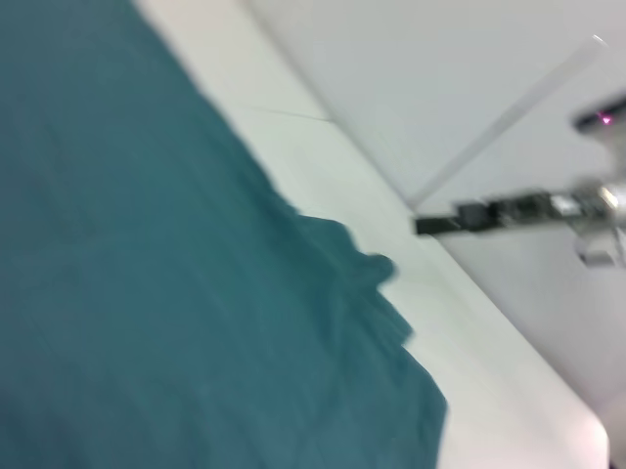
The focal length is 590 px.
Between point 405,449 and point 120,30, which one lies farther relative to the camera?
point 120,30

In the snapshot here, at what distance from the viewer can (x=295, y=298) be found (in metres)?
0.48

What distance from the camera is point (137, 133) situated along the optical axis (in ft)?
1.59

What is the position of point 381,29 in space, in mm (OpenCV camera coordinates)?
(110, -305, 874)

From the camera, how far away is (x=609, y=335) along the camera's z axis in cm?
78.6

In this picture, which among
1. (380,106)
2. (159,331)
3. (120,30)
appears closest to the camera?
(159,331)

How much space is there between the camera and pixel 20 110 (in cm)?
40.1

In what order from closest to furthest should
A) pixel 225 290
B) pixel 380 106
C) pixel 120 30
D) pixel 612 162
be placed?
pixel 225 290 → pixel 120 30 → pixel 612 162 → pixel 380 106

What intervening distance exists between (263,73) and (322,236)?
0.35 meters

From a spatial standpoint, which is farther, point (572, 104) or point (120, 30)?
point (572, 104)

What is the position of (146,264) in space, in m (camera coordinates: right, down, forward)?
(-0.103, 0.016, 0.384)

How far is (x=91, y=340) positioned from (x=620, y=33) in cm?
72.5

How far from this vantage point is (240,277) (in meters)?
0.45

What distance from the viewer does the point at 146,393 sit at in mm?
313

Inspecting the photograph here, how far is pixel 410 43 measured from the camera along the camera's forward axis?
2.814 ft

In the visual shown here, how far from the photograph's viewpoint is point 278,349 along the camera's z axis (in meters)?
0.42

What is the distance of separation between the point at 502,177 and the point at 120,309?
2.042ft

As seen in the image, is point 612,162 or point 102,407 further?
point 612,162

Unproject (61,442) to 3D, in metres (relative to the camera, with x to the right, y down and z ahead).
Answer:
(-0.107, 0.089, 0.263)

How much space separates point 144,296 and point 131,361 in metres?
0.05

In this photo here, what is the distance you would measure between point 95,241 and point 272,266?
0.525 feet

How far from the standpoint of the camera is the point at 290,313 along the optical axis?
0.46 metres

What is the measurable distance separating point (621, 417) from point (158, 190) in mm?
683
